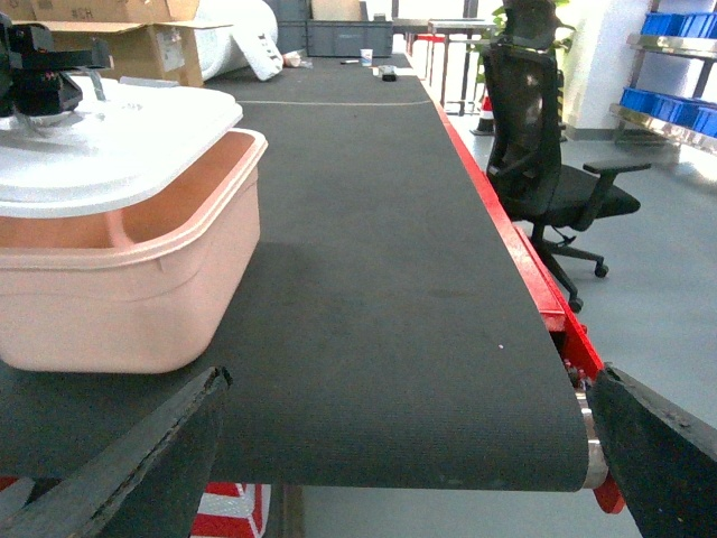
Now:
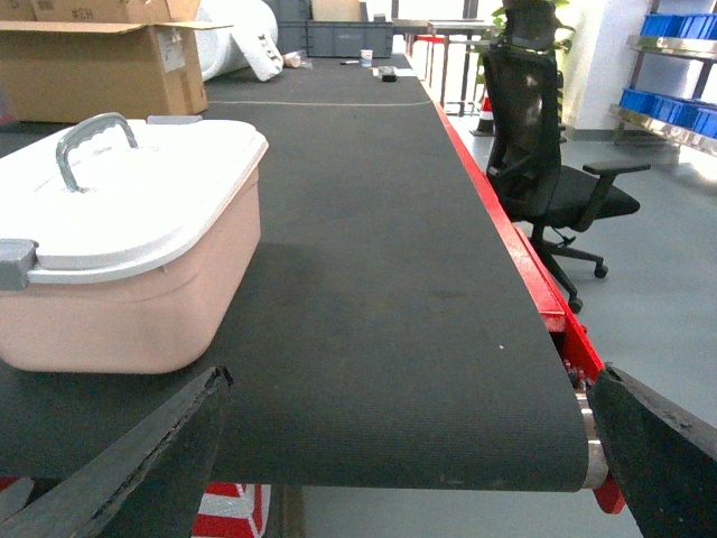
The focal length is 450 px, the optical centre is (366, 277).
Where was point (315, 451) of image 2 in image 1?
[314, 450]
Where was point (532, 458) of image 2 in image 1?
[532, 458]
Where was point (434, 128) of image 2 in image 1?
[434, 127]
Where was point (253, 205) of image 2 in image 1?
[253, 204]
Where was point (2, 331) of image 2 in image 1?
out of view
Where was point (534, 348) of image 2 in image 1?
[534, 347]
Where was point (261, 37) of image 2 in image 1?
[261, 37]
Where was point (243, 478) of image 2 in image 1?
[241, 478]
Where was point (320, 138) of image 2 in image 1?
[320, 137]
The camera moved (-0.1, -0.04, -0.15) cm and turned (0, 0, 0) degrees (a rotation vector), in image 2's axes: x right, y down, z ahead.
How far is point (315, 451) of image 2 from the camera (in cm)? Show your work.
In image 1: (314, 450)
Lens distortion: small
Corrected for the turn = (314, 450) rotated by (0, 0, 0) degrees = (314, 450)
Disparity in x = 314 − 315 = -1 px, too small to triangulate
Depth ≈ 36.7 cm
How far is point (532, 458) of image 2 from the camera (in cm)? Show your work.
In image 1: (532, 458)
Lens distortion: small
Corrected for the turn = (532, 458) rotated by (0, 0, 0) degrees = (532, 458)
Disparity in x = 532 − 532 = 0 px, too small to triangulate
Depth ≈ 35.9 cm
